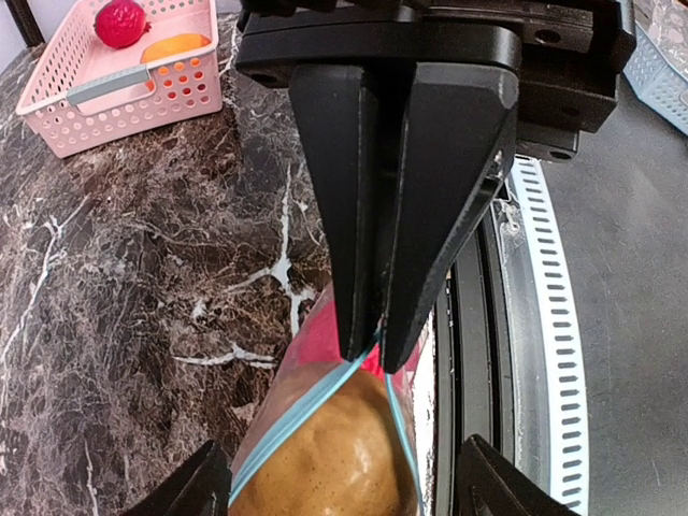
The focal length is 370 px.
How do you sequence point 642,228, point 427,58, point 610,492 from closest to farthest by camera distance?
1. point 427,58
2. point 610,492
3. point 642,228

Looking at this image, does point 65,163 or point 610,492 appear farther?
point 65,163

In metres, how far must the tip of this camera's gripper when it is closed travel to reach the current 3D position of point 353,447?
0.008

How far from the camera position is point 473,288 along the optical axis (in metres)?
0.265

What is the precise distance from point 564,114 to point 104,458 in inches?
12.07

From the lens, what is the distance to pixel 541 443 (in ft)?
0.691

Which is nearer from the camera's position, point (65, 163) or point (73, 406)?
point (73, 406)

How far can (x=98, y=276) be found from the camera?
25.6 centimetres

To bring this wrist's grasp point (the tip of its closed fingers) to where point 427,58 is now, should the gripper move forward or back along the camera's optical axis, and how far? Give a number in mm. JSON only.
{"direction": "back", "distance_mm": 29}

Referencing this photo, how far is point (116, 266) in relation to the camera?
0.857 feet

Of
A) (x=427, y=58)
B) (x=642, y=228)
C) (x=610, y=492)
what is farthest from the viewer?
(x=642, y=228)

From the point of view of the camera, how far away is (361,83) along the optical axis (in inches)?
2.84

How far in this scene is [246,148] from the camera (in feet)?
1.044

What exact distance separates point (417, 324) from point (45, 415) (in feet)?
0.929

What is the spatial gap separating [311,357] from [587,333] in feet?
0.808

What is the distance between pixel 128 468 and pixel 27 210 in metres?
0.273

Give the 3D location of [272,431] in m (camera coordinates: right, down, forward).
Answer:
(-0.019, 0.052, 0.102)

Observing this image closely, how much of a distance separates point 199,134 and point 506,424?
0.358 m

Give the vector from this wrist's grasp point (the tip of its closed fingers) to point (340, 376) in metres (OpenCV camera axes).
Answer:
(-0.001, -0.020, 0.012)

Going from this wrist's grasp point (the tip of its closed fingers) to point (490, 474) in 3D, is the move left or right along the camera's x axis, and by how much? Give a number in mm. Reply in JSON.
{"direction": "right", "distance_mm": 32}

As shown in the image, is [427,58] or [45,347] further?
[45,347]

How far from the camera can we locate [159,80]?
0.908 ft

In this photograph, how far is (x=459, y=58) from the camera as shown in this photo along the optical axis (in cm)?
6.1

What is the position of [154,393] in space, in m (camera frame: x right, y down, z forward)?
(-0.123, 0.092, 0.220)

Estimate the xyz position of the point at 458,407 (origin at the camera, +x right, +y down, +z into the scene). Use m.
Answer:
(0.084, 0.100, 0.227)

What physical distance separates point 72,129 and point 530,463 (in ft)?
1.585

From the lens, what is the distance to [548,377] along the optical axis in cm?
23.3
